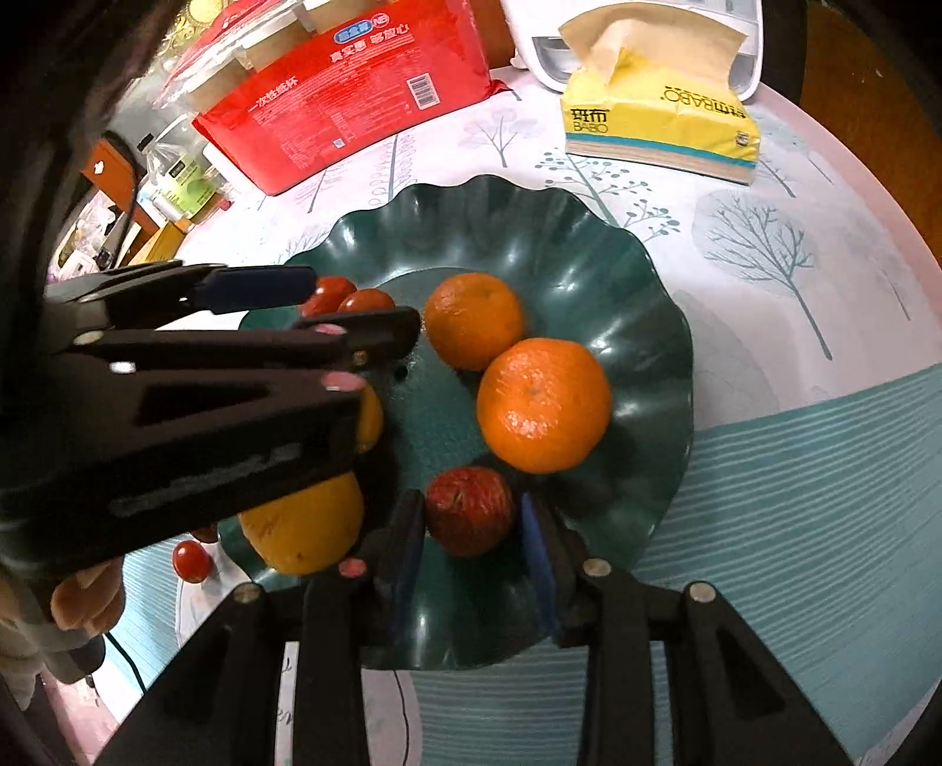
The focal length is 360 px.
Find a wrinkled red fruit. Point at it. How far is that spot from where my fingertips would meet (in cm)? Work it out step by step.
Where the fingertips would meet: at (475, 504), depth ≈ 12.9 cm
Wrinkled red fruit: at (470, 510), depth ≈ 11.1 cm
Ahead = object depth - fingertip depth = 11.1 - 12.9 = -1.8 cm
Right of the fingertips ≈ -0.2 cm
Down from the fingertips ≈ -0.3 cm
Total distance = √(ahead² + right² + down²) = √((-1.8)² + (-0.2)² + (-0.3)²) = 1.8 cm
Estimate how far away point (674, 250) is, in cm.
15.6
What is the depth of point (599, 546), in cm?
10.4
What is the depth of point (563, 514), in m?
0.119
